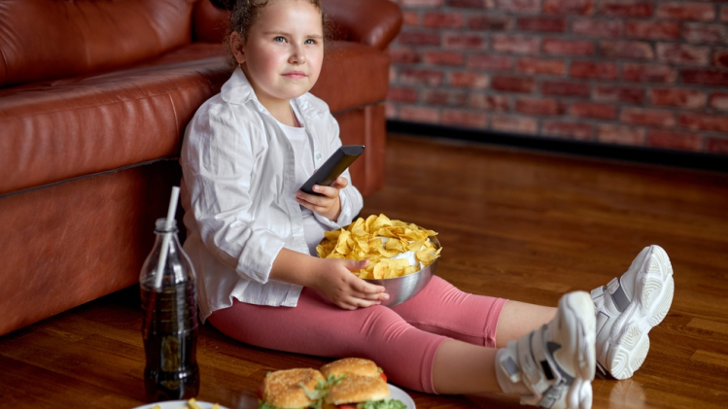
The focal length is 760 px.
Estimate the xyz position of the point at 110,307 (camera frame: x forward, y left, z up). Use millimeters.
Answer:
(1536, 516, -210)

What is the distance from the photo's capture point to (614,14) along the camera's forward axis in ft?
9.15

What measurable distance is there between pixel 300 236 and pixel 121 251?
35 centimetres

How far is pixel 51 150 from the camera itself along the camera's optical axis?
1.20 metres

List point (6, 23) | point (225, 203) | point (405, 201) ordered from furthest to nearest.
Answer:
point (405, 201) → point (6, 23) → point (225, 203)

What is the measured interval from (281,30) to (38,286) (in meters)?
0.61

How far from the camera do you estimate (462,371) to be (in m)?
1.13

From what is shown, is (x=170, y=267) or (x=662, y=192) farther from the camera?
(x=662, y=192)

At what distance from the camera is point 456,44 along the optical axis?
3135 millimetres

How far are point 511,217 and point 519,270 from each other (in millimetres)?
445

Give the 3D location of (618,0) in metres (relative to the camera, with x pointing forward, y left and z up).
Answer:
(2.77, -0.93, 0.75)

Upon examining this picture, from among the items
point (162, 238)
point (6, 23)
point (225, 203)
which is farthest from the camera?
point (6, 23)

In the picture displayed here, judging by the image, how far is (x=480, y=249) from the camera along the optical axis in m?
1.94

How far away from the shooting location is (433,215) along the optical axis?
223cm

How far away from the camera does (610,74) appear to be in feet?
9.34

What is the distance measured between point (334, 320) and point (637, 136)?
199cm

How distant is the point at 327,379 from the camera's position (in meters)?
1.08

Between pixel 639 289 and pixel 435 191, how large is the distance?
1235mm

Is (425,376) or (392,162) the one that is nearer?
(425,376)

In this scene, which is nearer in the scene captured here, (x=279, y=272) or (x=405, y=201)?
(x=279, y=272)

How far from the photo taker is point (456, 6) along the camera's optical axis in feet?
10.2

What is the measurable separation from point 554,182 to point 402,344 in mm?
1565

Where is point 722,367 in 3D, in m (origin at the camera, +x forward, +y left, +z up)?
(1.33, -0.63, -0.29)
